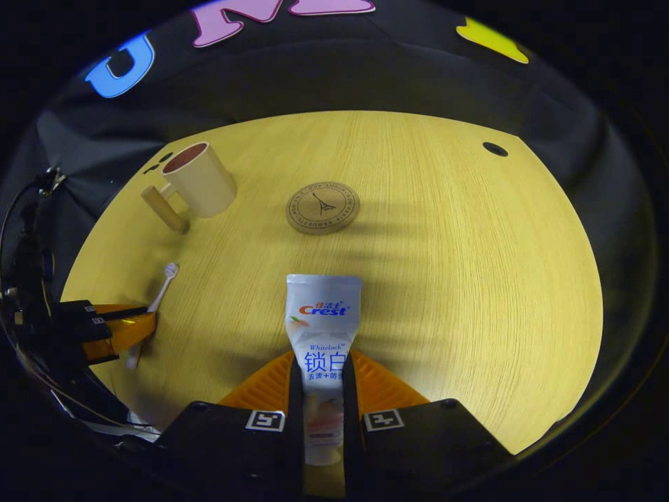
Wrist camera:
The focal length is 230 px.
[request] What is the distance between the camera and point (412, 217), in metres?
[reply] It's 0.263 metres away.
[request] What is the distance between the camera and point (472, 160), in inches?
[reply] I'd estimate 12.5 inches.
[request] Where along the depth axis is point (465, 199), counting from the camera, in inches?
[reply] Its depth is about 10.7 inches.
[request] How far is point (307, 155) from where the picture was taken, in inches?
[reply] The depth is 14.5 inches.
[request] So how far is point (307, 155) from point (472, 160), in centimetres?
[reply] About 30.1 centimetres apart.
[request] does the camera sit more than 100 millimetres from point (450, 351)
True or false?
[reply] true
